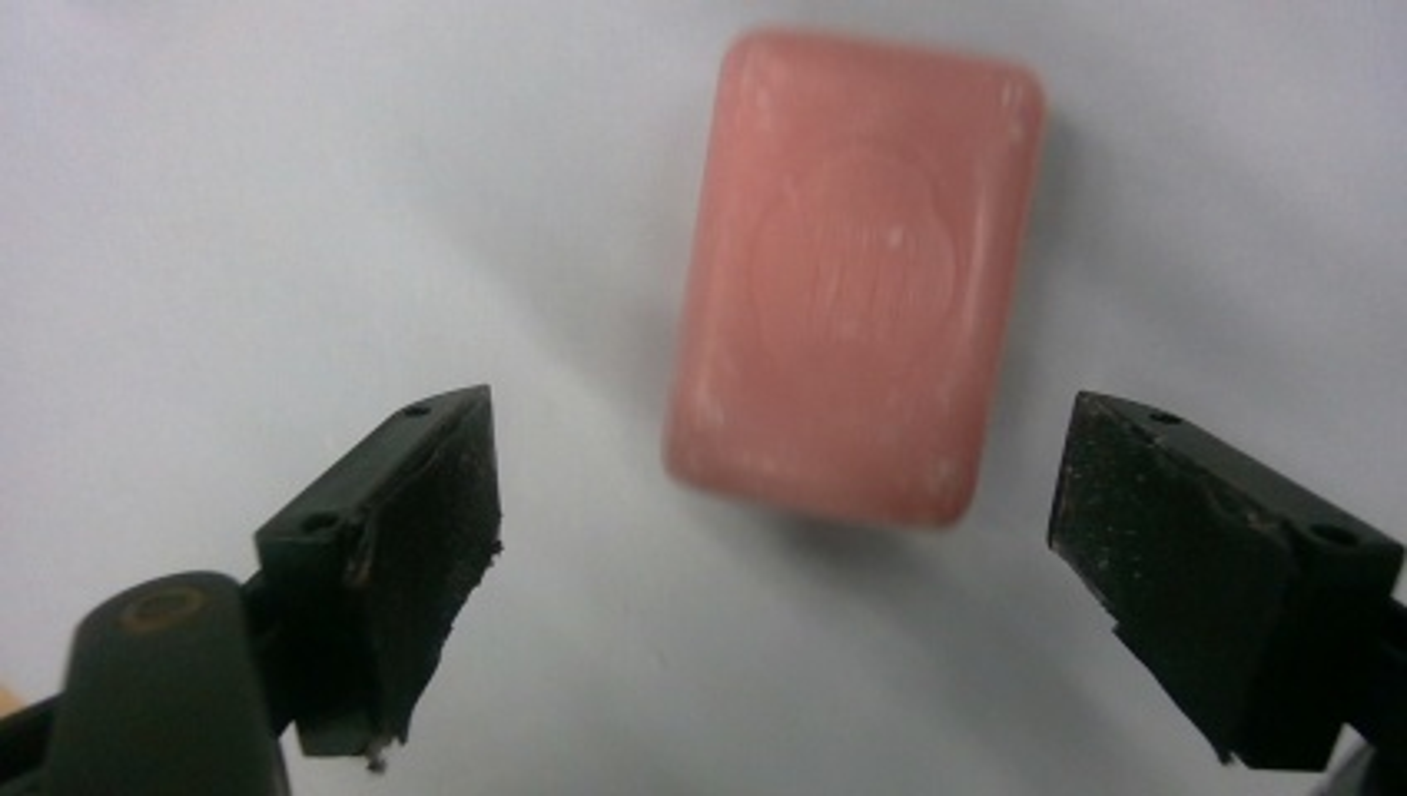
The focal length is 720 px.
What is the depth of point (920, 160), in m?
0.114
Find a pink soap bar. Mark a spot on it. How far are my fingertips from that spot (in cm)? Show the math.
Where the fingertips would meet: pixel (759, 439), depth ≈ 11.2 cm
Pink soap bar: pixel (877, 137), depth ≈ 11.5 cm
Ahead = object depth - fingertip depth = 11.5 - 11.2 = 0.3 cm
Right of the fingertips ≈ 1.9 cm
Down from the fingertips ≈ -4.8 cm
Total distance = sqrt(ahead^2 + right^2 + down^2) = sqrt(0.3^2 + 1.9^2 + (-4.8)^2) = 5.2 cm
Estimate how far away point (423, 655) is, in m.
0.077
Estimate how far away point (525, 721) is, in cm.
16.0
